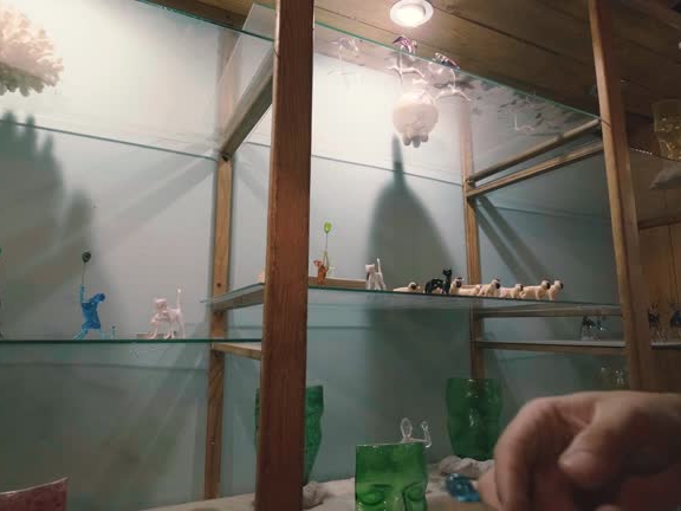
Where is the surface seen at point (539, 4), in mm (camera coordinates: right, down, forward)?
(513, -645, 1131)

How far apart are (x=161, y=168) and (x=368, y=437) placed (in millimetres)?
817

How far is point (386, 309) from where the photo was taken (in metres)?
1.20

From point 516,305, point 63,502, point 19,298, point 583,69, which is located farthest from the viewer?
point 583,69

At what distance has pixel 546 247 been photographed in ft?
4.99

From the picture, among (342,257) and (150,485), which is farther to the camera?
(342,257)

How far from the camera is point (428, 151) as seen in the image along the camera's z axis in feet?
4.36

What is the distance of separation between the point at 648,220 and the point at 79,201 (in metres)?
1.70

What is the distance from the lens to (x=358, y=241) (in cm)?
121

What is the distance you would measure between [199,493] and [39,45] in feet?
3.00

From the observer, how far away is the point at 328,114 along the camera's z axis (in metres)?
1.24

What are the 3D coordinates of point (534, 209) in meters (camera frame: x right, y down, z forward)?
(0.66, -0.15, 1.49)

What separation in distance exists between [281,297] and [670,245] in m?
1.53

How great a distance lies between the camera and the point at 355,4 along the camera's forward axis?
1.12 m

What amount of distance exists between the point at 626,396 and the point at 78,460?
0.99m

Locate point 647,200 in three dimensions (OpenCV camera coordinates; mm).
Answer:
(968, -173, 1368)

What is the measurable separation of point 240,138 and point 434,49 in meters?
0.69

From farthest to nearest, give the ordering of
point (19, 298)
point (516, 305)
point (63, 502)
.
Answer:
point (516, 305)
point (19, 298)
point (63, 502)

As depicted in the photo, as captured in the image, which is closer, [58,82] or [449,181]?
[58,82]

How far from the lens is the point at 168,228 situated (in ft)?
3.39

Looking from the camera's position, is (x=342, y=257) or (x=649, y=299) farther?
(x=649, y=299)

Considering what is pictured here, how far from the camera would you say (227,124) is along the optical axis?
1.02 metres

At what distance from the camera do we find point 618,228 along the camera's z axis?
2.91 feet
